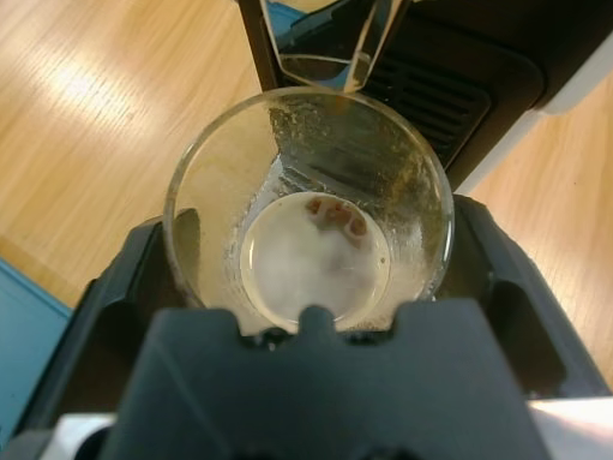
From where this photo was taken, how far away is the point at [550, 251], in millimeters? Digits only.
193

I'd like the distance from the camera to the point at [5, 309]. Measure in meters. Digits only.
0.190

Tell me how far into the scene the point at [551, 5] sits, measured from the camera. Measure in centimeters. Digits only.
6.6

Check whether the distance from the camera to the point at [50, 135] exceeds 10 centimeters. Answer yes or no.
Yes

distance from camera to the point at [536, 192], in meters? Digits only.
0.203

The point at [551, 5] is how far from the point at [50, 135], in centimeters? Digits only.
26.3

